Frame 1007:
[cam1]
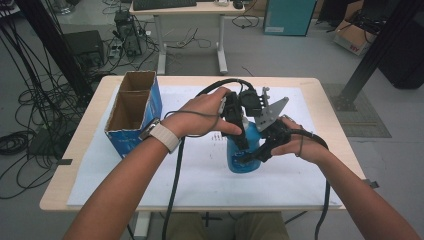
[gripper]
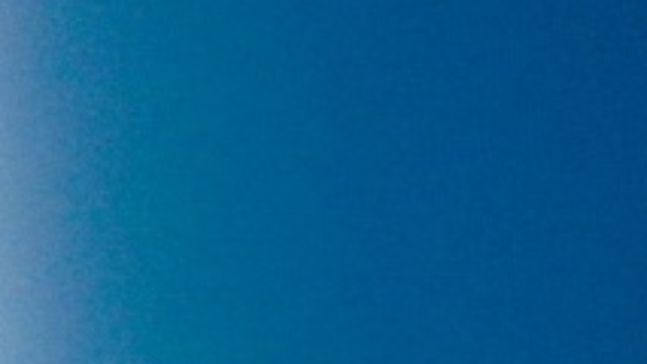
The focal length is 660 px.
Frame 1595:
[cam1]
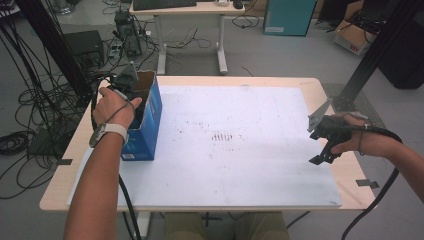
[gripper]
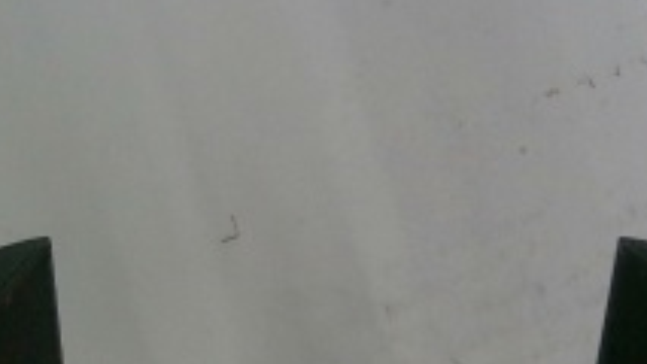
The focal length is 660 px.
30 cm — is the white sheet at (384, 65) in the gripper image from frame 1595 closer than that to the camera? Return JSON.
{"estimate": true}
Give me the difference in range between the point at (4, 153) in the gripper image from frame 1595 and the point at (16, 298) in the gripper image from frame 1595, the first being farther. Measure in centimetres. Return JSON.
{"estimate_cm": 11.9}
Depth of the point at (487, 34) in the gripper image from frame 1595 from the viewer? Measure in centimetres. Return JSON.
{"estimate_cm": 21.0}
